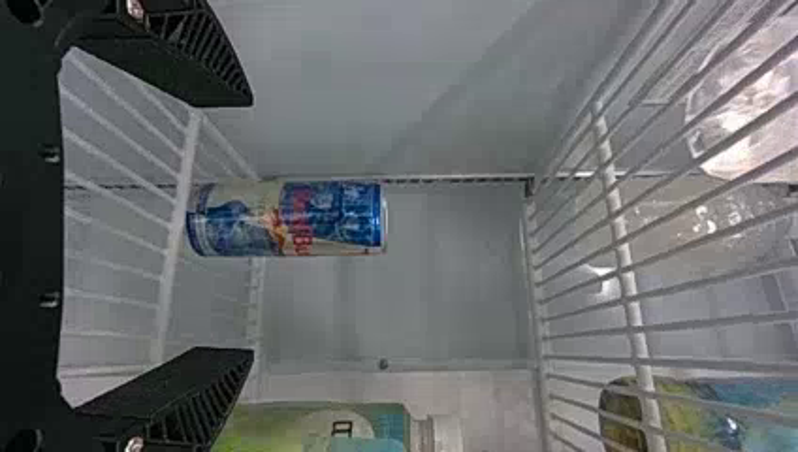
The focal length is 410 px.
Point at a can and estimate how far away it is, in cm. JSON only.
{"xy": [268, 219], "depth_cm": 26.7}
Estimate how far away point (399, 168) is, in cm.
40.6
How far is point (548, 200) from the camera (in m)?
0.37
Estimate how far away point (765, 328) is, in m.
0.42
